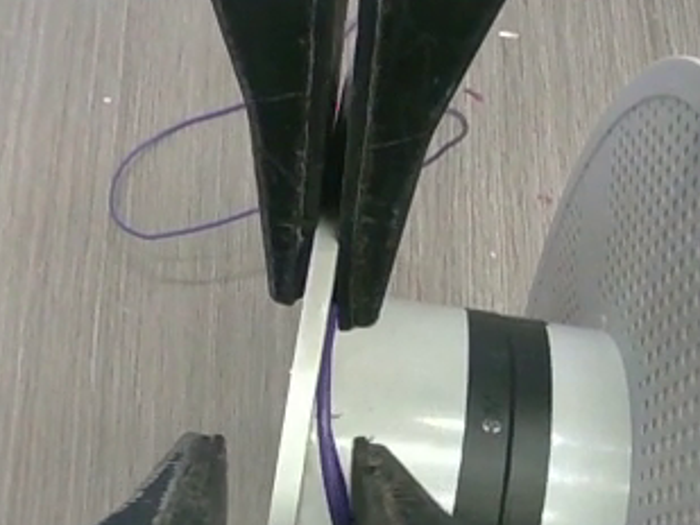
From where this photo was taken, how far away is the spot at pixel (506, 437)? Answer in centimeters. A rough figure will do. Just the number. 18
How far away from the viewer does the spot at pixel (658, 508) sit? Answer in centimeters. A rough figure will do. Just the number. 15
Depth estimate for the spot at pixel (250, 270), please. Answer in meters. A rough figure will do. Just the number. 0.39
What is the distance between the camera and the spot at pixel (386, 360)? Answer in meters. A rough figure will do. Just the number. 0.19
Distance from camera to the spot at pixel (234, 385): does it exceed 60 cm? no
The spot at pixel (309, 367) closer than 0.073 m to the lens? no
